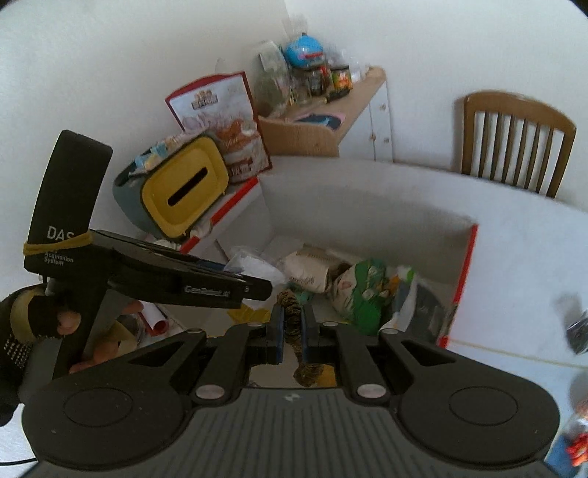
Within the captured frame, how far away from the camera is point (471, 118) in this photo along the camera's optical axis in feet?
2.318

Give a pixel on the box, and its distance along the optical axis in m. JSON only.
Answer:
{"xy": [368, 221], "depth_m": 0.303}

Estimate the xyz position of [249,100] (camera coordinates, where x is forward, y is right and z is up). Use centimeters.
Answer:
(45.3, -7.6, 26.6)

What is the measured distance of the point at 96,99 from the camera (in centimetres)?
38.4

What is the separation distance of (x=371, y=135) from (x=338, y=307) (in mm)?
641

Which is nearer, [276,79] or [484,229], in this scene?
[484,229]

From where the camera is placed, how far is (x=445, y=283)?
0.940 feet

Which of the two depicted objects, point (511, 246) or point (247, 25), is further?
point (247, 25)

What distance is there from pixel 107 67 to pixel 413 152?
3.704ft

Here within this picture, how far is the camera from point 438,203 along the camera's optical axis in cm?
38.7

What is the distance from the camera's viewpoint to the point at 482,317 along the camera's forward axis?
253mm

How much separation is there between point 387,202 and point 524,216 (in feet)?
0.911

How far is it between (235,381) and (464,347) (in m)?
0.281

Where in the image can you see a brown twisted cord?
(294,313)

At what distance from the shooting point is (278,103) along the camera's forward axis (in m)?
0.702

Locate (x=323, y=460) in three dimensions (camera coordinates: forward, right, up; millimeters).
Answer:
(37, 6, -37)

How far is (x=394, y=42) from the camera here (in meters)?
0.740

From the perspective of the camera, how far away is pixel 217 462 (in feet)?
0.117

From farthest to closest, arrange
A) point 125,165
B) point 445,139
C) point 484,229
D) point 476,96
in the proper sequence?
point 445,139, point 476,96, point 125,165, point 484,229
